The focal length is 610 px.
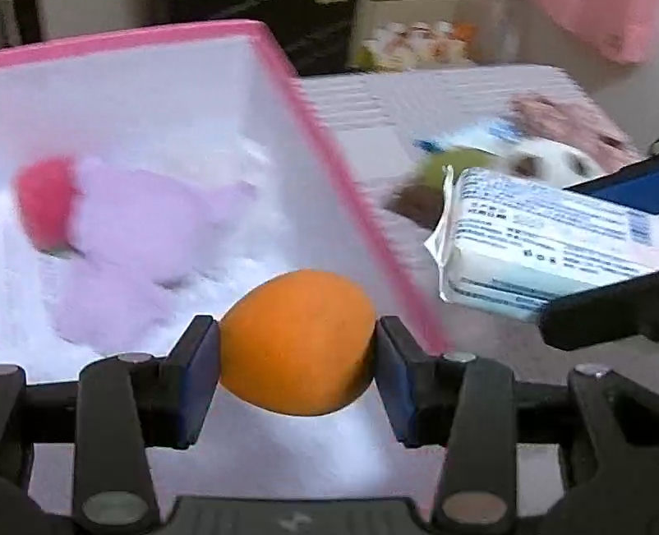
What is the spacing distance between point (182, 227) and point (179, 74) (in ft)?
0.319

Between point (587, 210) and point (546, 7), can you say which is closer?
point (587, 210)

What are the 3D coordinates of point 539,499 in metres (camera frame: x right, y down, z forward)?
(0.112, 0.126, 0.299)

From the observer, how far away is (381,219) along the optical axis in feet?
1.324

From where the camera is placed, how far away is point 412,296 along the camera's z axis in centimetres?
24.0

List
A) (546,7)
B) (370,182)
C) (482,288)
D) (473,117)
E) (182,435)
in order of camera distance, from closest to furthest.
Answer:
(182,435)
(482,288)
(370,182)
(473,117)
(546,7)

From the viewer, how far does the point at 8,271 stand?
32.6cm

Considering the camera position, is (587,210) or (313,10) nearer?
(587,210)

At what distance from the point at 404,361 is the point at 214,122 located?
286 millimetres

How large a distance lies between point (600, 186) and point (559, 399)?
11.3 cm

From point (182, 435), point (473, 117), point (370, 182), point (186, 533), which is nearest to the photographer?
point (186, 533)

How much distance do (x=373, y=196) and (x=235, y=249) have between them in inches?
4.33

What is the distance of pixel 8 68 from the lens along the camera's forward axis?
292 millimetres

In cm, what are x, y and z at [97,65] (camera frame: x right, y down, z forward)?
(-13.1, -11.2, 31.5)

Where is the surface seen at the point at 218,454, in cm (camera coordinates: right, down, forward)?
(-5.2, 9.2, 28.6)

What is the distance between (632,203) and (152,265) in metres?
0.229

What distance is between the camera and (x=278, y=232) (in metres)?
0.355

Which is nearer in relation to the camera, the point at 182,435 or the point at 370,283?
the point at 182,435

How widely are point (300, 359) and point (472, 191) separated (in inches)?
2.90

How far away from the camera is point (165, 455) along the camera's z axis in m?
0.280

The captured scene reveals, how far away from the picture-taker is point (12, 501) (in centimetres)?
5.7

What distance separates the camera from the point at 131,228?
305mm

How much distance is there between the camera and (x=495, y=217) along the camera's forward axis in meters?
0.171
